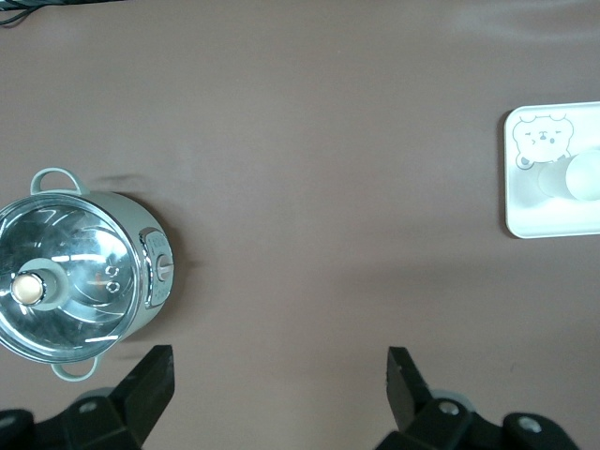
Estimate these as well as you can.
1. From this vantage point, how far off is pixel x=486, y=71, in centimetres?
60.8 cm
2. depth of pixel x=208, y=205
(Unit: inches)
24.8 in
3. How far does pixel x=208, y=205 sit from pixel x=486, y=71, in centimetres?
52.4 cm
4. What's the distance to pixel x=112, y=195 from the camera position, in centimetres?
57.5 cm
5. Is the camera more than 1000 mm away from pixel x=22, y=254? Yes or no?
no
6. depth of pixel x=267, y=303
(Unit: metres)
0.641 m
